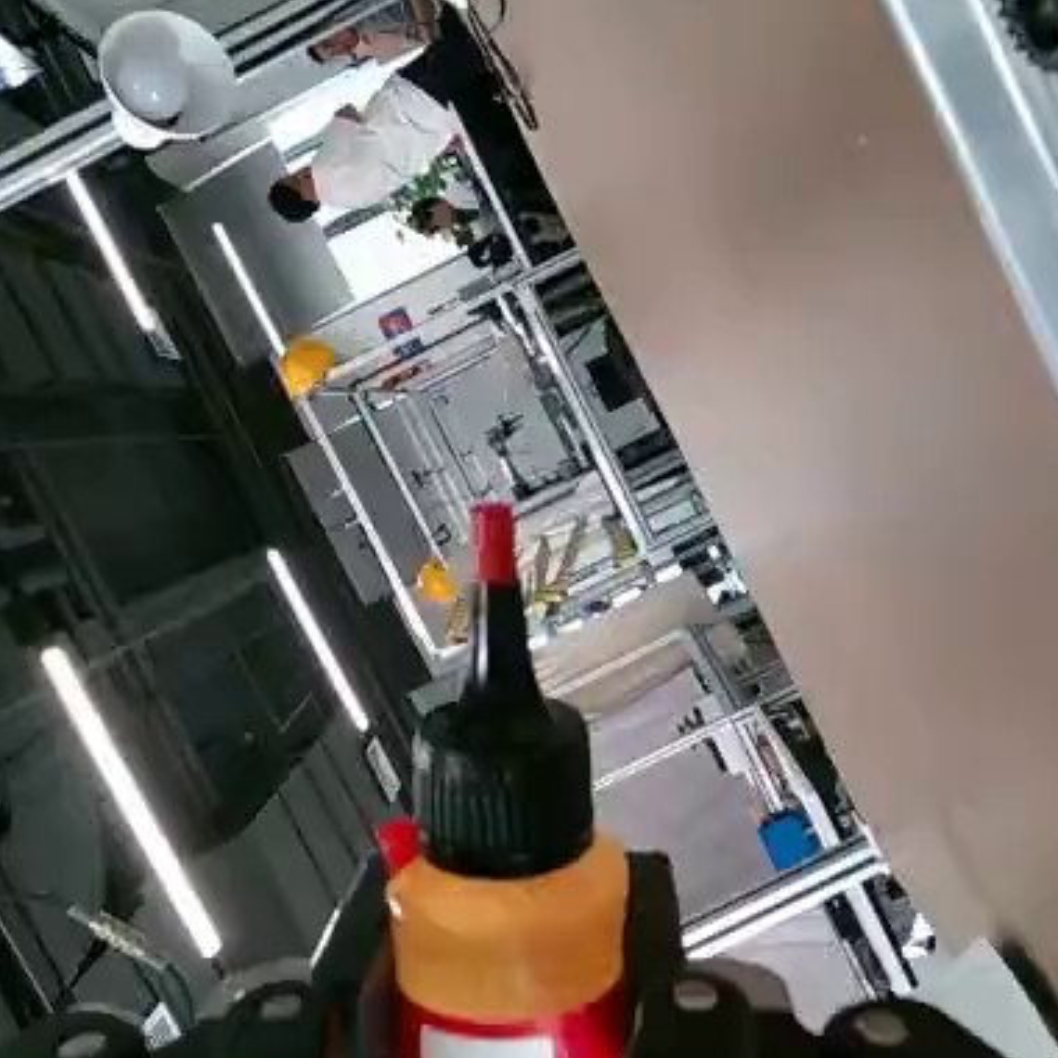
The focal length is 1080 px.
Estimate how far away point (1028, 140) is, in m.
0.198
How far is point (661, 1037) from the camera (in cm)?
10.1
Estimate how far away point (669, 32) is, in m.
0.423
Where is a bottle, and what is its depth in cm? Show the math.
Pixel: (508, 895)
Edge pixels: (385, 842), (616, 842)
Apparent span = 616 - 385 = 231 px
Physical span ≈ 2.9 cm
Depth = focal length · physical span / apparent span = 1080 · 2.9 / 231 = 13.6 cm
